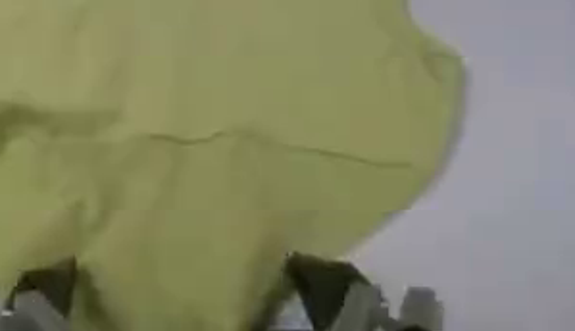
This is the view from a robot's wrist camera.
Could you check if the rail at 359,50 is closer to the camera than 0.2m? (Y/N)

rail not visible

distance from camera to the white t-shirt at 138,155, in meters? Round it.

not in frame

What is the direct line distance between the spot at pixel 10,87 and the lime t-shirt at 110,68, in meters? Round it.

0.06m

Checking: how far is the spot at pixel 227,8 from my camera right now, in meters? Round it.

0.42m

